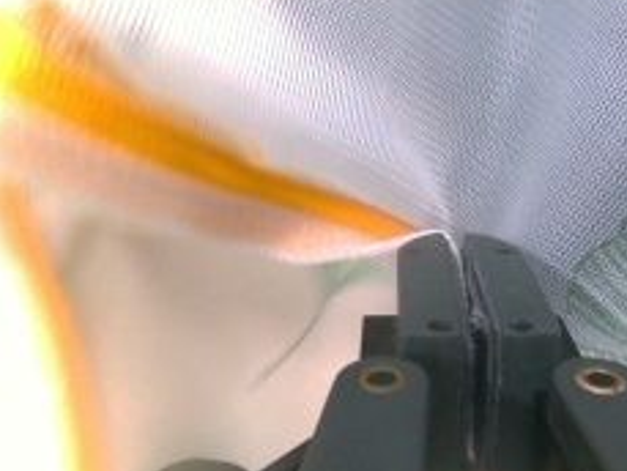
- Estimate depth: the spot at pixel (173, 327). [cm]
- It's 14.6 centimeters away.
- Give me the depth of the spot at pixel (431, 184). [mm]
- Roughly 111 millimeters from the viewpoint.
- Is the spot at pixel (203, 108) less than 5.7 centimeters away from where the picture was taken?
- no
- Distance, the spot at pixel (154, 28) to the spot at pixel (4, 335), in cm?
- 8.7 centimeters or so.
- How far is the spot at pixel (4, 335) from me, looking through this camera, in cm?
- 16.1 centimeters, roughly.
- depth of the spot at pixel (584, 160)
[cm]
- About 9.2 centimeters.
